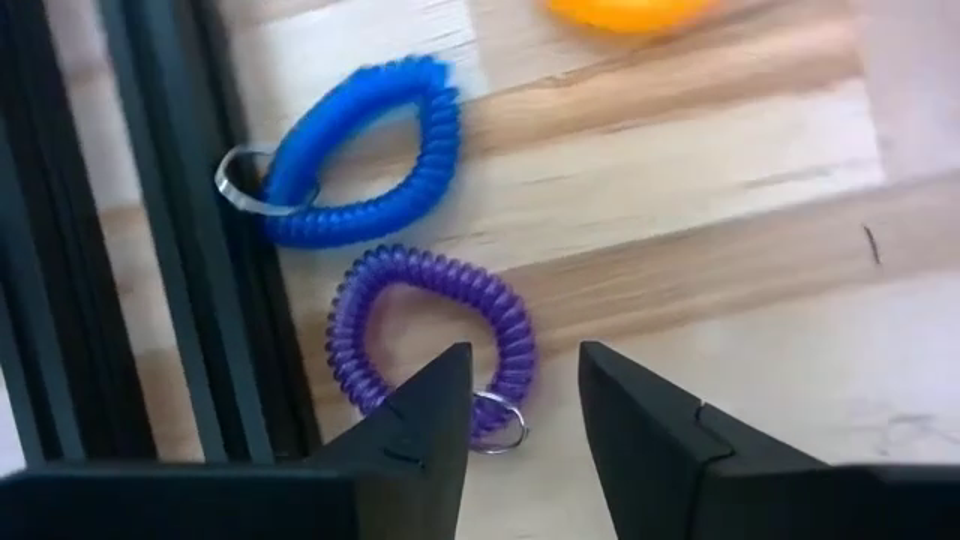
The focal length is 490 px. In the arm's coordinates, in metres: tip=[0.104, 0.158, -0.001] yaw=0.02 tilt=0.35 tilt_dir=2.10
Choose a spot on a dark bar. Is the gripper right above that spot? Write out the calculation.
Dark bar: pixel (165, 35)
Going straight down, the gripper lands at: (532, 350)
Offset right in the picture ≈ -0.084 m
Offset up in the picture ≈ 0.077 m
Picture right, in the arm's axes = (cos(yaw), sin(yaw)) = (cos(0.02), sin(0.02)) = (1.000, 0.020)
Picture up, in the arm's axes = (-sin(yaw), cos(yaw)) = (-0.020, 1.000)
Move = offset right * picture right + offset up * picture up = -0.084 * (1.000, 0.020) + 0.077 * (-0.020, 1.000) = (-0.086, 0.075) m
Target = tip + move = (0.104, 0.158) + (-0.086, 0.075) = (0.018, 0.233) m
Length of the move = sqrt((-0.086)^2 + 0.075^2) = 0.114 m
Lined up (within 0.02 m)? 0.114 >= 0.02, so no
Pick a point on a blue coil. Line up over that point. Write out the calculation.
Blue coil: pixel (398, 83)
Going straight down, the gripper lands at: (532, 350)
Offset right in the picture ≈ -0.032 m
Offset up in the picture ≈ 0.066 m
Picture right, in the arm's axes = (cos(yaw), sin(yaw)) = (cos(0.02), sin(0.02)) = (1.000, 0.020)
Picture up, in the arm's axes = (-sin(yaw), cos(yaw)) = (-0.020, 1.000)
Move = offset right * picture right + offset up * picture up = -0.032 * (1.000, 0.020) + 0.066 * (-0.020, 1.000) = (-0.033, 0.065) m
Target = tip + move = (0.104, 0.158) + (-0.033, 0.065) = (0.071, 0.223) m
Length of the move = sqrt((-0.033)^2 + 0.065^2) = 0.073 m
Lined up before moving (within 0.02 m)? 0.073 >= 0.02, so no
